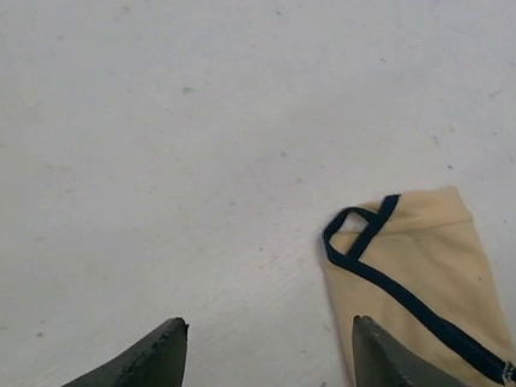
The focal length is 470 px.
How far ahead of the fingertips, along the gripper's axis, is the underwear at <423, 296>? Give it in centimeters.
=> 7.6 cm.
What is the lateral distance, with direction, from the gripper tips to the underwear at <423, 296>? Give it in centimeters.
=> 8.1 cm right or so.
